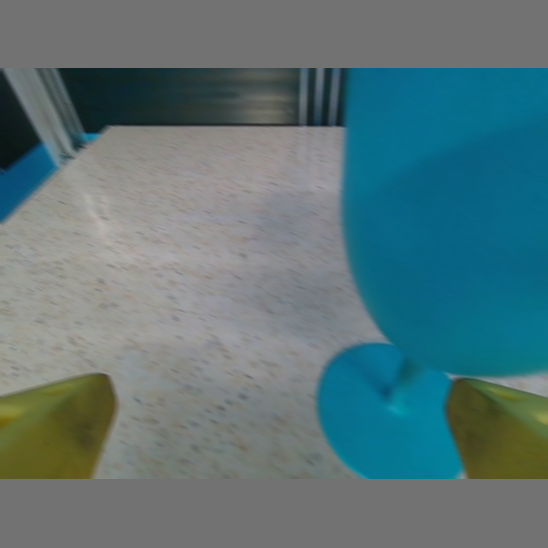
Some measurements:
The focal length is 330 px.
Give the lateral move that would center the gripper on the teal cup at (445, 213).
right: 27 mm
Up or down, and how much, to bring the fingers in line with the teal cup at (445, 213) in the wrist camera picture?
up: 57 mm
